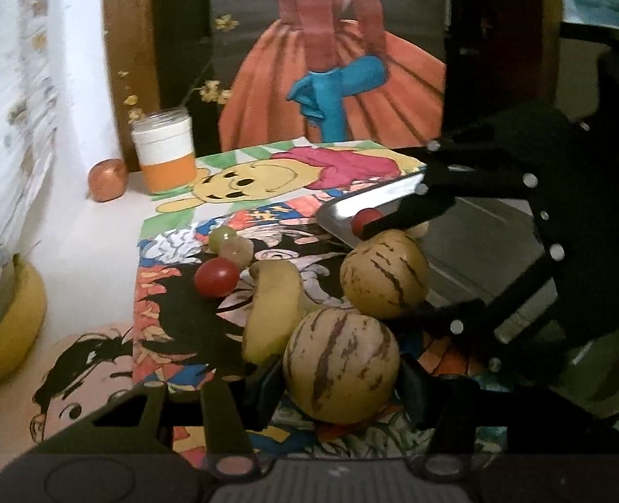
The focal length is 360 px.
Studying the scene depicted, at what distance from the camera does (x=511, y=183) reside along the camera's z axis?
0.158m

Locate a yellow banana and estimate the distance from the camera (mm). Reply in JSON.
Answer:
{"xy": [271, 313], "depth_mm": 186}

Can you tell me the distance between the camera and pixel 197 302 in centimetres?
24.4

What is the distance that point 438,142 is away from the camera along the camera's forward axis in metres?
0.190

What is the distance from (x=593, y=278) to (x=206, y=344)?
21.2cm

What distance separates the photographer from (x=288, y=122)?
790 mm

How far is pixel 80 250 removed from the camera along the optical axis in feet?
1.096

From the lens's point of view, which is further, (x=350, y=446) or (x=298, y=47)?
(x=298, y=47)

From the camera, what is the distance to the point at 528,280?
0.471ft

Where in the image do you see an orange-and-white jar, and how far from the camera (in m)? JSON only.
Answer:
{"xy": [163, 157], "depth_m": 0.435}

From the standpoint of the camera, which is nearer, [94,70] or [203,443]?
[203,443]

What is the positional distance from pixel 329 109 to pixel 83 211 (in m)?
0.587

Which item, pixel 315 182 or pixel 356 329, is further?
pixel 315 182

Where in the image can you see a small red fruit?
[366,219]

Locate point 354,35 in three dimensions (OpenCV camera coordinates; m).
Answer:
(0.094, -0.511, 0.726)

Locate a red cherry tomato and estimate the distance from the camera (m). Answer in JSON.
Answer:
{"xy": [216, 277], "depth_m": 0.236}

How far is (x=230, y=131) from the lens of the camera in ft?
2.492

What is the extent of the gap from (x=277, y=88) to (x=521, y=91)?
607mm

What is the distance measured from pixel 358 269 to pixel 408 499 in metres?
0.147

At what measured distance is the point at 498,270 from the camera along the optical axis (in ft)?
0.803

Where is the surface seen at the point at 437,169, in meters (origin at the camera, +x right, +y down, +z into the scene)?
(0.071, -0.047, 0.189)

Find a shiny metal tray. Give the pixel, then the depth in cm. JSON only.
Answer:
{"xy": [476, 217], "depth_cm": 31.5}
